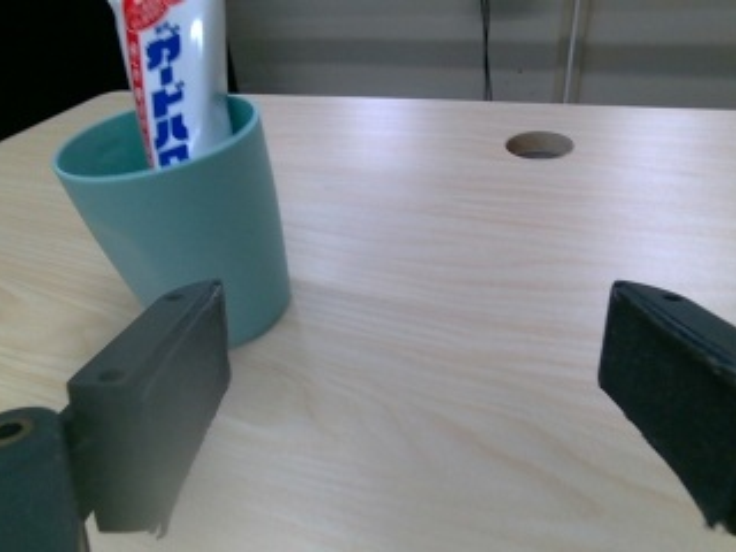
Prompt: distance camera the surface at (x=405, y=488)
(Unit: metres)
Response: 0.181

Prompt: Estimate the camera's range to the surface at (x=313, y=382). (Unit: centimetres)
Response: 22.5

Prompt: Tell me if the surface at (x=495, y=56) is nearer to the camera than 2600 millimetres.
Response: Yes.

